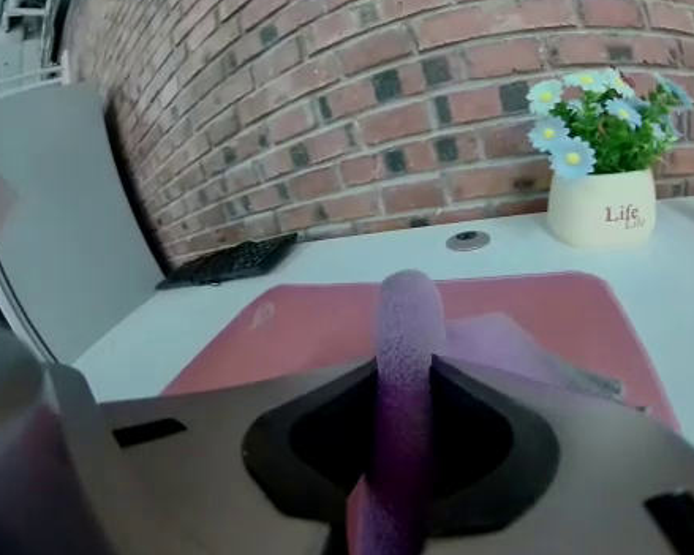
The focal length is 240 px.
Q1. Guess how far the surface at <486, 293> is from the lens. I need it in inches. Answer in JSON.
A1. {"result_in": 7.3}

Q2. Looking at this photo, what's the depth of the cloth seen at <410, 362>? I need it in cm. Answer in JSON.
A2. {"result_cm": 9.2}

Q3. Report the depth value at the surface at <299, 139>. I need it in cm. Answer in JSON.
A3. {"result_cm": 39.3}

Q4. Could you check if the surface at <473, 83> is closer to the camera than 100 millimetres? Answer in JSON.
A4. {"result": false}

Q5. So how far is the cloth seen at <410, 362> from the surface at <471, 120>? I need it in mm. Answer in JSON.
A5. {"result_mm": 334}

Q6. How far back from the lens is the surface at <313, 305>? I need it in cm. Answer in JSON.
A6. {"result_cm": 27.7}

